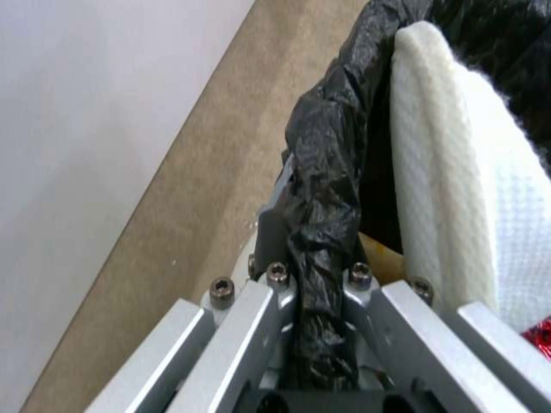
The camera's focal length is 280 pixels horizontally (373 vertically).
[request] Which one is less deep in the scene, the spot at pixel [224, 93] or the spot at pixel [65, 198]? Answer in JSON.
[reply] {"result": "spot at pixel [65, 198]"}
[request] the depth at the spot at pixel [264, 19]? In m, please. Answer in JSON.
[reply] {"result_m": 0.826}
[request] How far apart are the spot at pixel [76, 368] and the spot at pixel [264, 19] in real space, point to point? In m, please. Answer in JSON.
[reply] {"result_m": 0.767}
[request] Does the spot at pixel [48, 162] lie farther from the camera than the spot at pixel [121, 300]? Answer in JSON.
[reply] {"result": false}
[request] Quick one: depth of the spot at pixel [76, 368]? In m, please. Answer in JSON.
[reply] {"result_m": 0.391}
